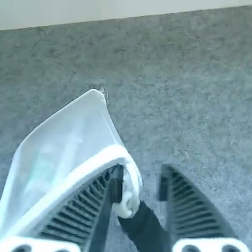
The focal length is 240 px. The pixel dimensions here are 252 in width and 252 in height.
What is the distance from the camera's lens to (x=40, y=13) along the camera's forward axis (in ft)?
1.31

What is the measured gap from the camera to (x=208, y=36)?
32.8 centimetres

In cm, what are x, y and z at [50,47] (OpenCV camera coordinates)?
(-12.1, -12.6, 39.0)

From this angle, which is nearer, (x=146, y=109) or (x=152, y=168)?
(x=152, y=168)

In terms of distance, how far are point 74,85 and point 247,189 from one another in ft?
0.84

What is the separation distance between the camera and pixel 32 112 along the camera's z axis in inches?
13.29

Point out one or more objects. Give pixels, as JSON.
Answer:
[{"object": "slider", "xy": [126, 203]}]

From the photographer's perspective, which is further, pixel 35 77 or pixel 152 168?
pixel 35 77

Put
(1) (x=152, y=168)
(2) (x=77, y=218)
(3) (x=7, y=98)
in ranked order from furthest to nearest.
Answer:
(3) (x=7, y=98)
(1) (x=152, y=168)
(2) (x=77, y=218)

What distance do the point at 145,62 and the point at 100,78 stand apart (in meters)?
0.07

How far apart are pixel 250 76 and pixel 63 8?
30.2cm

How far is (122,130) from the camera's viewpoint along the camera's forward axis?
293 millimetres

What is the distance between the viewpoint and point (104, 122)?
0.986 feet

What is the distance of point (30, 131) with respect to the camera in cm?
32.4

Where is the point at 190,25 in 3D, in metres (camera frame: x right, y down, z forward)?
(0.095, -0.148, 0.345)

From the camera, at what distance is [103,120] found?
30.2 cm

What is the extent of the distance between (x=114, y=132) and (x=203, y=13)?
0.23m

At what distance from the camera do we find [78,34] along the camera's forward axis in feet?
1.28
